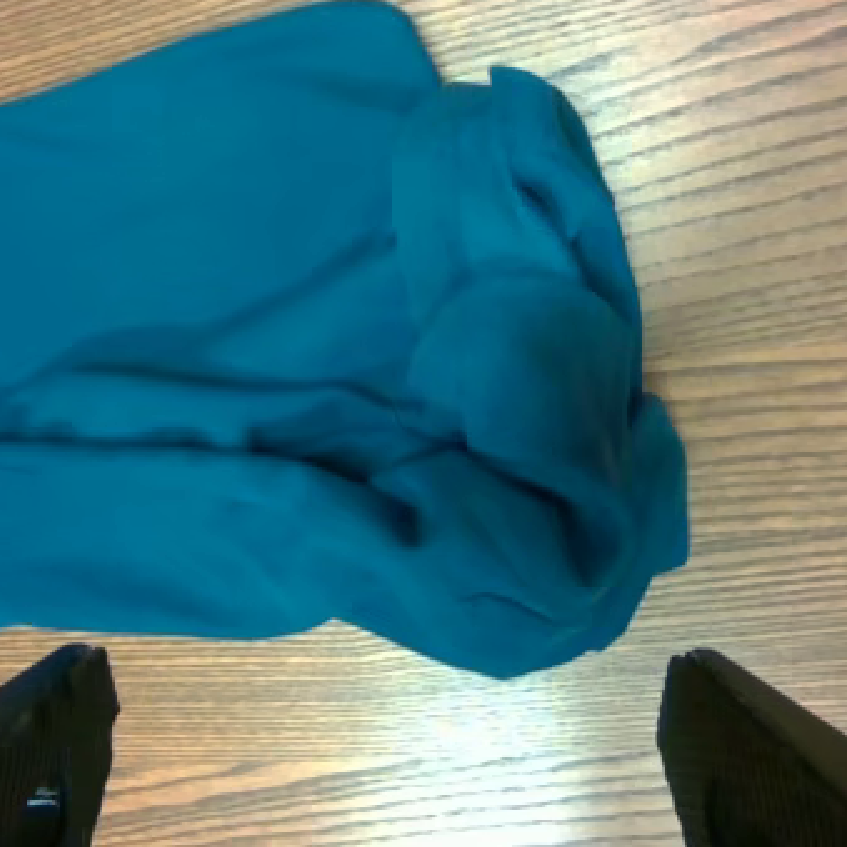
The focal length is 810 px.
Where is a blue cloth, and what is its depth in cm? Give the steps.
Pixel: (156, 358)
Endpoints: (139, 61), (139, 630)
Apparent span = 630 - 61 = 569 px
Real span ≈ 25.0 cm
Distance from the camera = focal length · real span / apparent span = 810 · 25.0 / 569 = 35.6 cm
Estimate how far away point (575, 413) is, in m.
0.289
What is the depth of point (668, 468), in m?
0.308
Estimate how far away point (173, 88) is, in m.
0.335
